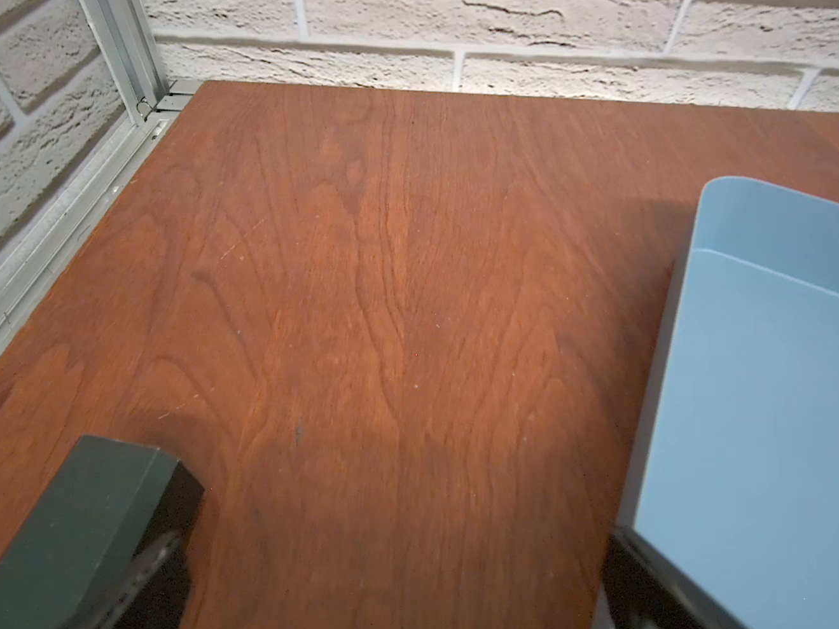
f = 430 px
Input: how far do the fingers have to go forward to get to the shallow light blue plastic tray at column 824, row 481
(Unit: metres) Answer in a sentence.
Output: Measured along the approach axis, the fingertips are short of the shallow light blue plastic tray at column 824, row 481 by 0.057 metres.
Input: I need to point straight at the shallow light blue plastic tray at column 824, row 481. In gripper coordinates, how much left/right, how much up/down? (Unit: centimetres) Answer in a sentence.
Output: To center the shallow light blue plastic tray at column 824, row 481 on the tool axis, the gripper moves 16.6 centimetres right and 4.8 centimetres down.
